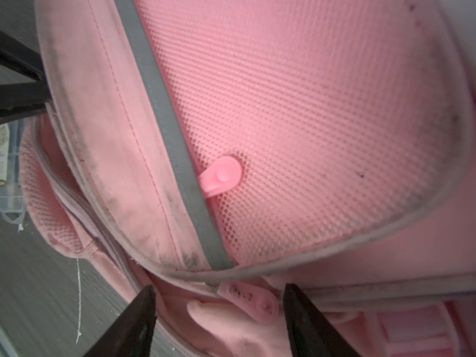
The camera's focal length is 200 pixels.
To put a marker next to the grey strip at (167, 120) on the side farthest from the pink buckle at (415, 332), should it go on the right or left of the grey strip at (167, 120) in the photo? left
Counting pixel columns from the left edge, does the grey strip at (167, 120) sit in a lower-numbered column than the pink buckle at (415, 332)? yes
